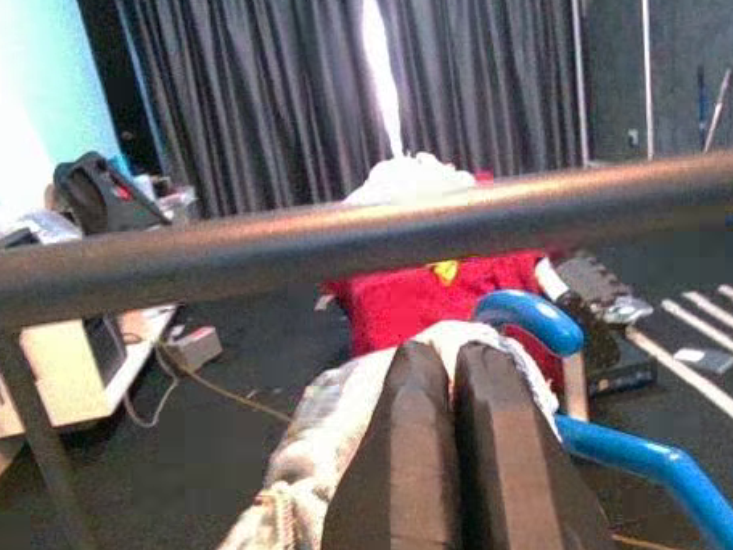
**Question:** Relative to the camera, is the point at [16, 262] nearer than the point at [548, 272]? (yes/no)
**Answer:** yes

**Question:** Can you estimate how far the point at [593, 282] is from the point at [548, 272] in centimeters? Number only.
**Answer:** 14

**Question:** I'm trying to tell which is farther from the camera, the point at [428, 311] or the point at [727, 153].
**Answer:** point at [428, 311]

**Question:** Okay, the point at [563, 468] versus the point at [534, 287]: which one's closer to the camera?
**Answer:** point at [563, 468]

**Question:** Checking: how far is the point at [593, 282] from my camera right now in centimeters? Number only.
**Answer:** 135

